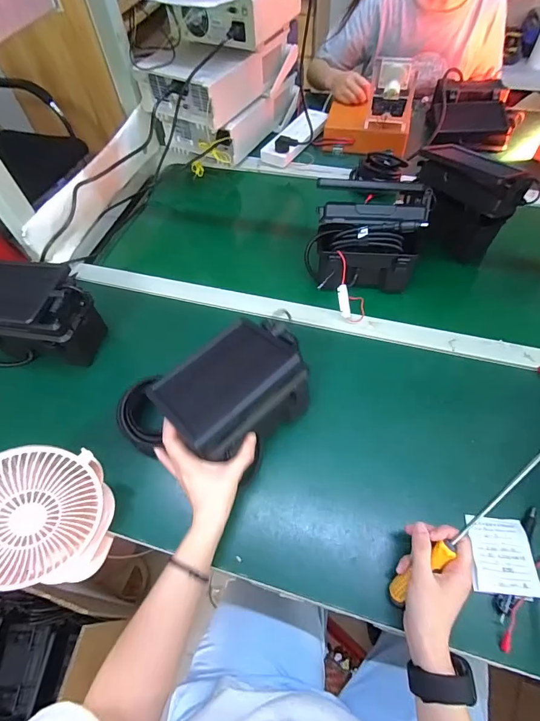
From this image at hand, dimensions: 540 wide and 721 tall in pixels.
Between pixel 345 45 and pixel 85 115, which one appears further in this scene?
pixel 85 115

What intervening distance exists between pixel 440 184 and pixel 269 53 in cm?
51.2

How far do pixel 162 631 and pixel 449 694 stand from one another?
29.3cm

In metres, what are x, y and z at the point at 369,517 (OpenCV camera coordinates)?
(0.132, 0.208, 0.494)

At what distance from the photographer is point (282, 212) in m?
1.05

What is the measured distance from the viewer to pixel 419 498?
50.4 cm

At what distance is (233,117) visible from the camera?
2.748 ft

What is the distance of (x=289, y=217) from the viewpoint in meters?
1.06

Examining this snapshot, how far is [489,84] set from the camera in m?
0.92

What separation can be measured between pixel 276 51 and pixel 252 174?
26.5cm

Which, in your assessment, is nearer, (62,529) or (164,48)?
(62,529)

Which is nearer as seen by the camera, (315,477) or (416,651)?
(416,651)

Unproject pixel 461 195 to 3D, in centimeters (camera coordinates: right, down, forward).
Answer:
(34.2, -29.4, 66.4)

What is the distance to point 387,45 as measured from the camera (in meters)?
1.02

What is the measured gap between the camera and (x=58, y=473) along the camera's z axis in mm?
425

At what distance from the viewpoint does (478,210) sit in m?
0.64

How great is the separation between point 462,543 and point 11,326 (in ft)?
2.19

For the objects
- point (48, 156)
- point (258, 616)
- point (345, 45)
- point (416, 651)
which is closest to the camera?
point (416, 651)

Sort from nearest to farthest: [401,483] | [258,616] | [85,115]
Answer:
[401,483], [258,616], [85,115]

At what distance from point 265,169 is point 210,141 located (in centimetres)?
14.3

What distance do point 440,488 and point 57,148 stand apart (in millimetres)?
2026

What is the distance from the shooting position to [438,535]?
42.4cm

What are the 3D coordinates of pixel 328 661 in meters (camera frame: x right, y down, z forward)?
(0.096, 0.492, 0.610)
